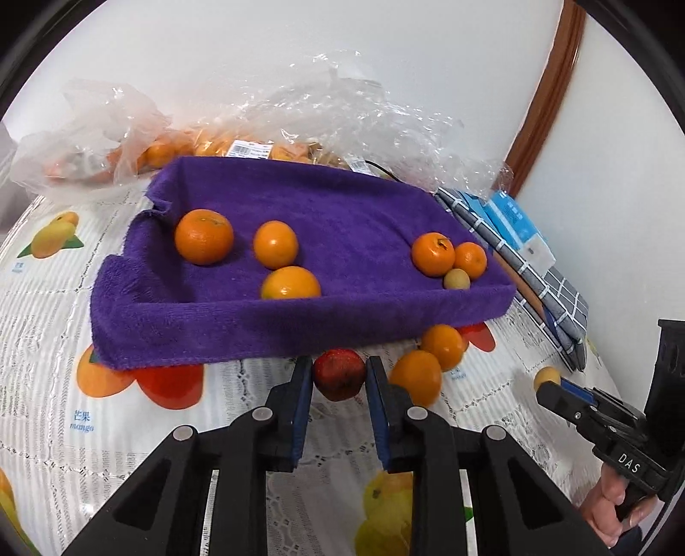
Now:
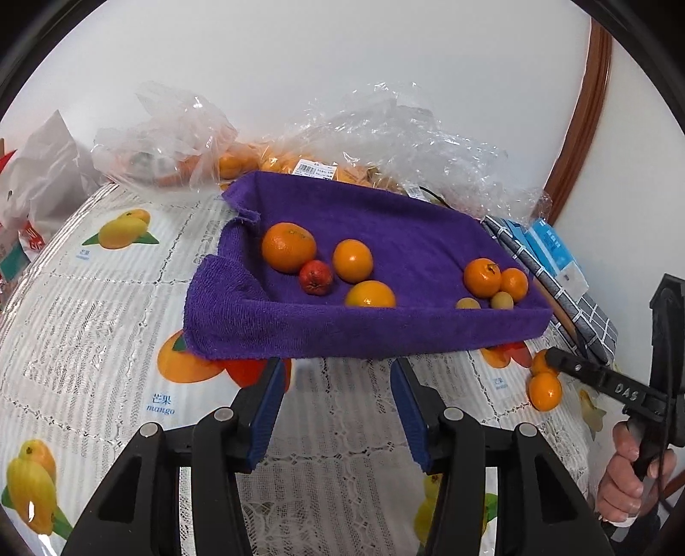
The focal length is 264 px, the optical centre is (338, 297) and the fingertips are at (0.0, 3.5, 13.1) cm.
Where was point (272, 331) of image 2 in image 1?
[173, 335]
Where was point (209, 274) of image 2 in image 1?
[107, 277]
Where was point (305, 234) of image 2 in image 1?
[219, 219]
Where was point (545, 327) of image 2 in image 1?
[508, 305]
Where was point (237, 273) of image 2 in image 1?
[135, 273]
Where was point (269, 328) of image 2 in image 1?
[168, 333]
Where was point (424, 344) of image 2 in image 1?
[357, 336]
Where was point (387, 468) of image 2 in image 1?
[316, 485]
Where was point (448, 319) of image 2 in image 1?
[384, 305]
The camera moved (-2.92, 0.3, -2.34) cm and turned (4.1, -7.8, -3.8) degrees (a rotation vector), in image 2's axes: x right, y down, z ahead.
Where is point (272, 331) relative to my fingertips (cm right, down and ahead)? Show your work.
Match in image 1: (173, 335)
Lens distortion: too large to triangulate
Depth: about 13.7 cm
Right of the camera = (x - centre x) * depth / focal length = (272 - 338) * 13.7 / 264 = -3.4 cm
Down from the camera = (y - centre y) * depth / focal length = (331 - 297) * 13.7 / 264 = 1.8 cm
From the fingertips = (right, down, depth) - fingertips = (-3.4, 1.8, 13.7) - (0.0, 3.5, 13.1) = (-3.4, -1.7, 0.6) cm
If I closed now, would that point be between the fingertips? maybe
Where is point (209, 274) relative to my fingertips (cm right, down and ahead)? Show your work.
Match in image 1: (107, 277)
Lens distortion: too large to triangulate
Depth: about 12.7 cm
Right of the camera: about -6.8 cm
Down from the camera: about -1.2 cm
From the fingertips = (right, down, depth) - fingertips = (-6.8, -1.2, 12.7) - (0.0, 3.5, 13.1) = (-6.8, -4.7, -0.4) cm
If I closed now, would that point be between the fingertips? no
